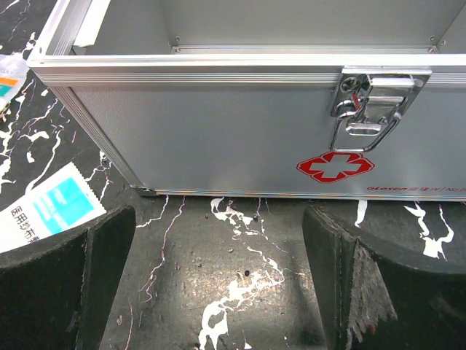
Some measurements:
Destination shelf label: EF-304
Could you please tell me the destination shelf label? EF-304
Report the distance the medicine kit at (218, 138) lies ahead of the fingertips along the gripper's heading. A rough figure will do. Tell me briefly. About 19 mm along the axis.
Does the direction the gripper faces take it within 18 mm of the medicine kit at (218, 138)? no
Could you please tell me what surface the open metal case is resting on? A black surface with white veins
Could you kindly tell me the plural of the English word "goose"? Geese
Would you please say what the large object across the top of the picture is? An open first aid box
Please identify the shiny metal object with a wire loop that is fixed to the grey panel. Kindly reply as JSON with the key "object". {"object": "latch"}
